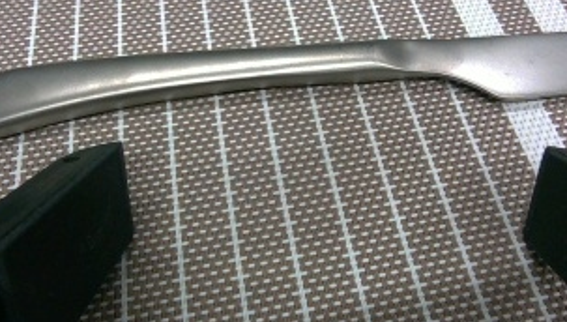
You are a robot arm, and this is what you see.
How far apart are the point at (x=289, y=111) and the point at (x=384, y=8) in real space, point to point? I need it in cm.
4.7
how about the point at (x=511, y=111), is it farther than 8cm from the camera
yes
Does the point at (x=313, y=251) appear closer to the camera than the point at (x=384, y=8) in this picture?
yes
Estimate the camera's range to the point at (x=319, y=199). I need it in cm.
9.9
Between the point at (x=313, y=251) and the point at (x=319, y=199), what's the distance? I need it in cm.
1.3
